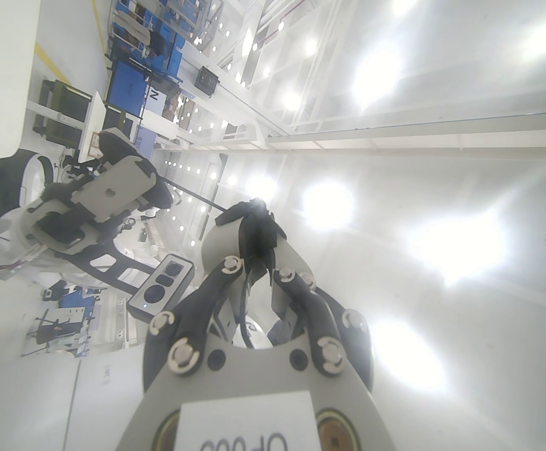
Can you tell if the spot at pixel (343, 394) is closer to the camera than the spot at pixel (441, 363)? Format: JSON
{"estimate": true}

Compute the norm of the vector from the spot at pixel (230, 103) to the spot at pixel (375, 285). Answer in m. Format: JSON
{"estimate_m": 3.84}

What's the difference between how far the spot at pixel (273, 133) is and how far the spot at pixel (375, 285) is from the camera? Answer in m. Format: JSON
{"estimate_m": 1.40}

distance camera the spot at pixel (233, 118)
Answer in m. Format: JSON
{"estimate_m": 3.81}

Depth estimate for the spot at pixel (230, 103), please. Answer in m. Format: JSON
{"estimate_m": 3.63}

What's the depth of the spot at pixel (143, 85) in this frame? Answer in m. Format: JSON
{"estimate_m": 3.82}

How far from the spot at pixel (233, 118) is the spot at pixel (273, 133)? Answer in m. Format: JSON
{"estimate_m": 0.89}

